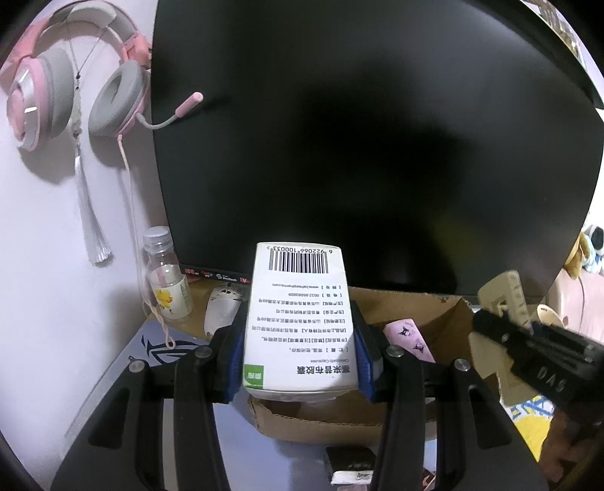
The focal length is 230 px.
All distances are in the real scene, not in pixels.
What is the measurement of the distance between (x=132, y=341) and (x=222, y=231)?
0.228 metres

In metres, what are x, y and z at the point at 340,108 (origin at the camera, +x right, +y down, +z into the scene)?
(0.033, -0.108, 0.156)

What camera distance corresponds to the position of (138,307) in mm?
322

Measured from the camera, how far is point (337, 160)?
182mm

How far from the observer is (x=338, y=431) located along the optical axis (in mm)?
130

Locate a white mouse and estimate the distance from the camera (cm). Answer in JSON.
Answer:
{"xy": [222, 306], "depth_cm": 30.6}

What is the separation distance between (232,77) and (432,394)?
0.760ft

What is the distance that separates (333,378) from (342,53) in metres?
0.204

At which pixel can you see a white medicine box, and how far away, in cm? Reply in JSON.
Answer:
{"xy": [298, 321], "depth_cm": 9.4}

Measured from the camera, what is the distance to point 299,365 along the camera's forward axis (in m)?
0.082

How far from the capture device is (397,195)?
19.2 centimetres

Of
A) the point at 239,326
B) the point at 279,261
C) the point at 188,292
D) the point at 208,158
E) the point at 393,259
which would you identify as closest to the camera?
the point at 239,326

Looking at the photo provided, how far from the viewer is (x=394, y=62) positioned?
0.413 ft

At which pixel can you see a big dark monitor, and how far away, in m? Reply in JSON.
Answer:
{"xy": [370, 143], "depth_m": 0.170}

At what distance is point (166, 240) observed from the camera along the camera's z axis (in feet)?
0.833

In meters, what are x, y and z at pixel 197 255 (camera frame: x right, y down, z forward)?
(-0.120, 0.010, 0.259)

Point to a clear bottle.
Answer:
(166, 279)

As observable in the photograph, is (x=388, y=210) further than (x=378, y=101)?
Yes

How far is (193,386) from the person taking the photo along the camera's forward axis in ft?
0.181

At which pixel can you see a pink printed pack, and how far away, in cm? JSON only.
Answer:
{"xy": [409, 338], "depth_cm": 22.6}

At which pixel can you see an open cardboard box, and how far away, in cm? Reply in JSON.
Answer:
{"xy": [411, 302], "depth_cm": 24.7}

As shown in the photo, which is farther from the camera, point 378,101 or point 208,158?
point 208,158

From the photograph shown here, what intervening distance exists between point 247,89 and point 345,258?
18.5 cm
